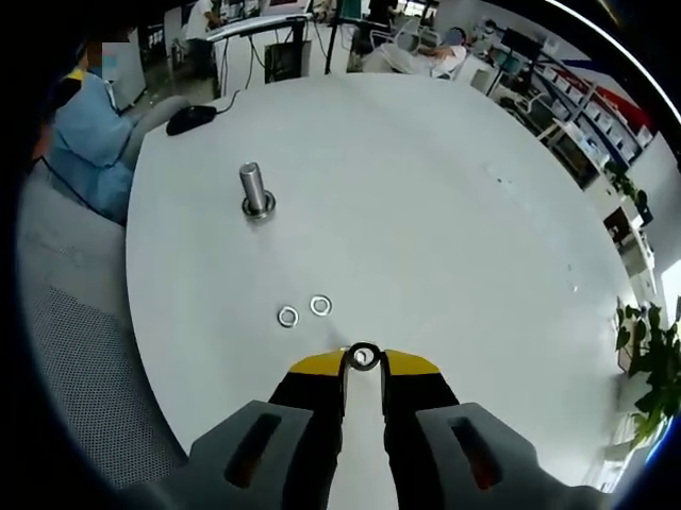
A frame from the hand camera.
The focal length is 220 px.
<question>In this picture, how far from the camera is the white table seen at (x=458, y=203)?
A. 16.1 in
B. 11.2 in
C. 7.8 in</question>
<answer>B. 11.2 in</answer>
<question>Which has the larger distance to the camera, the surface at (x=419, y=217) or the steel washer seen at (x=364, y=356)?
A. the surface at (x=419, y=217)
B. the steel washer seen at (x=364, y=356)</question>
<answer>A. the surface at (x=419, y=217)</answer>
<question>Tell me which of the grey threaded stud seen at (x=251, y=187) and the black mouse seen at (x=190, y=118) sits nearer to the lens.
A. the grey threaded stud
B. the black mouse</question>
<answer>A. the grey threaded stud</answer>
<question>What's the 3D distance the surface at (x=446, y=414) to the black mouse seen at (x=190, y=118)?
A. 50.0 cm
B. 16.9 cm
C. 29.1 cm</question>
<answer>A. 50.0 cm</answer>
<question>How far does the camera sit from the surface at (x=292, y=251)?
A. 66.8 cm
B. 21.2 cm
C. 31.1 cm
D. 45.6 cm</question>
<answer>B. 21.2 cm</answer>
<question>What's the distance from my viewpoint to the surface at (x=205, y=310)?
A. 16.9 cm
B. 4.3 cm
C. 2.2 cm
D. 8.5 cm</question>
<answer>A. 16.9 cm</answer>
